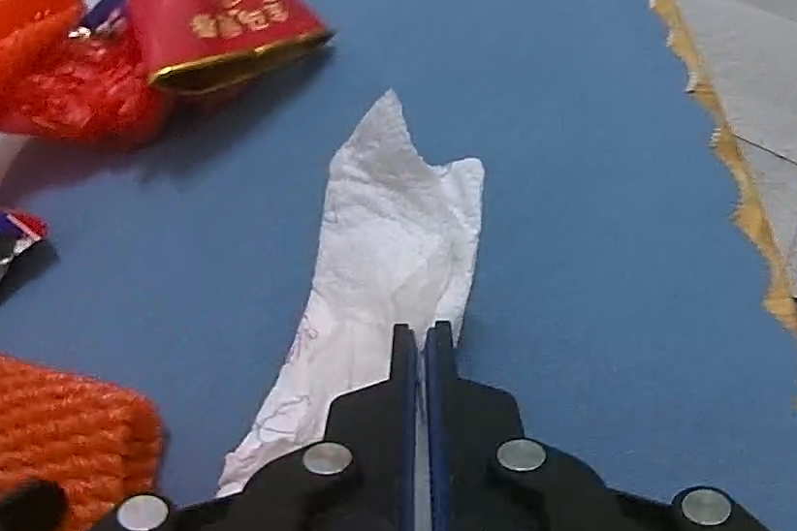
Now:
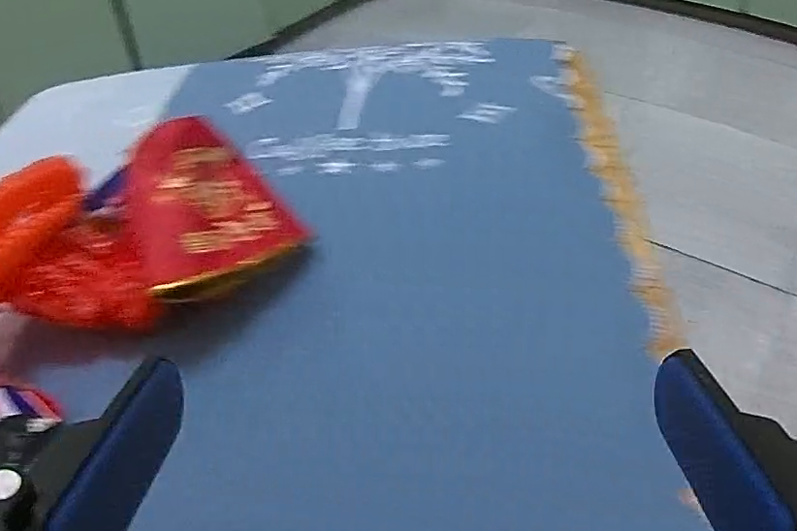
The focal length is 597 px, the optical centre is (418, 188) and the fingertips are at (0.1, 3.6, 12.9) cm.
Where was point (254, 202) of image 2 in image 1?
out of view
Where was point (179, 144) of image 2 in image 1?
out of view
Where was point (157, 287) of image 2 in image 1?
[159, 72]
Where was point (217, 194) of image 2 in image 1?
out of view
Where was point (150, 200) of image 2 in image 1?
out of view
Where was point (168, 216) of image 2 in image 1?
[173, 2]
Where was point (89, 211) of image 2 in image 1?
[86, 28]
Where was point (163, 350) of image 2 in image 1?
[160, 159]
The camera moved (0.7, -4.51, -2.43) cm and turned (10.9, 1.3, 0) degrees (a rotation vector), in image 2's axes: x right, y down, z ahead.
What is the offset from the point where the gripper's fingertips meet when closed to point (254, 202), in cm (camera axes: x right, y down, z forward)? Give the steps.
Match in image 1: out of view, so can't triangulate
Estimated depth ~ 29.0 cm
Right of the camera ~ -8.2 cm
Down from the camera ~ 0.7 cm
From the fingertips = (right, down, depth) - fingertips = (-8.2, 0.7, 29.0) - (0.1, 3.6, 12.9) = (-8.3, -2.9, 16.1) cm
Would closing now pinch that exact spot? no
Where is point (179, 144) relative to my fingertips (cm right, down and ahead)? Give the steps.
Match in image 1: out of view, so can't triangulate
Estimated depth ~ 26.5 cm
Right of the camera ~ -11.3 cm
Down from the camera ~ -2.0 cm
From the fingertips = (right, down, depth) - fingertips = (-11.3, -2.0, 26.5) - (0.1, 3.6, 12.9) = (-11.4, -5.6, 13.6) cm
Would closing now pinch that exact spot? no
